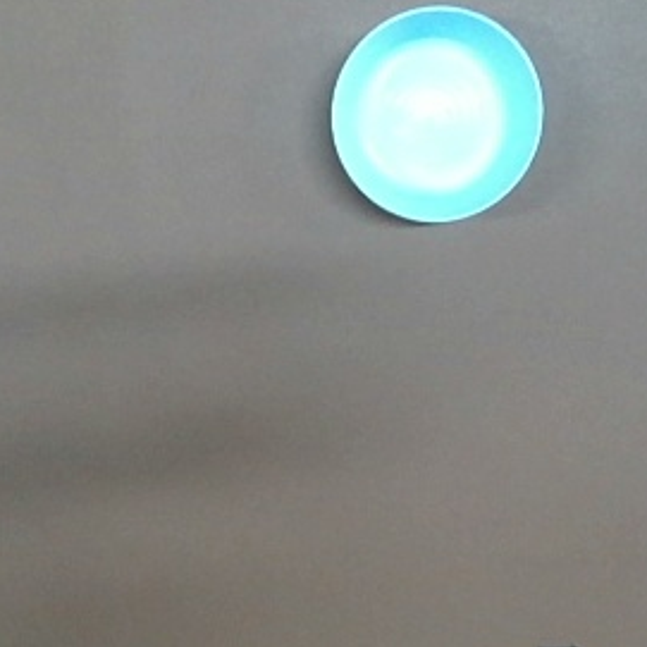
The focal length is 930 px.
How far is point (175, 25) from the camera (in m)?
0.559
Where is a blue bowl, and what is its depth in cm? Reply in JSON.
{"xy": [440, 94], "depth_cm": 55.7}
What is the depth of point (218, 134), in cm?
57.1
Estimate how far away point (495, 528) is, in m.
0.616
